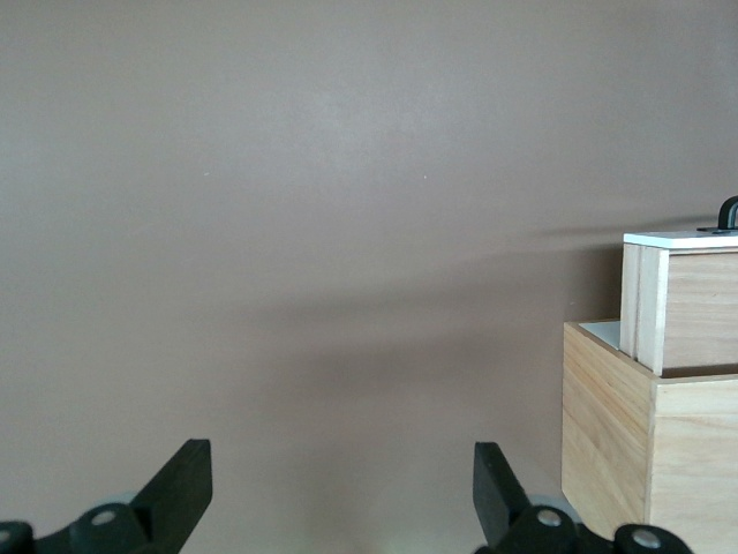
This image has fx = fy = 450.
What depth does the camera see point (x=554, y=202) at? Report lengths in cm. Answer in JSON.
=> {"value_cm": 57.4}
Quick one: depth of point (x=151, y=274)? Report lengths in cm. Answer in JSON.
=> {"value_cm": 59.0}
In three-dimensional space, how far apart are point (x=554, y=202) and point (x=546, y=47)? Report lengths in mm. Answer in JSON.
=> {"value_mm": 187}
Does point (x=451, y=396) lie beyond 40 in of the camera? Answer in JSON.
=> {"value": false}
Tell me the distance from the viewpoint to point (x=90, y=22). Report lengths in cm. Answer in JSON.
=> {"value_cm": 53.0}
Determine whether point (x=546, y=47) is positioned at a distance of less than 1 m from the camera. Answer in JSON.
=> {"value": true}
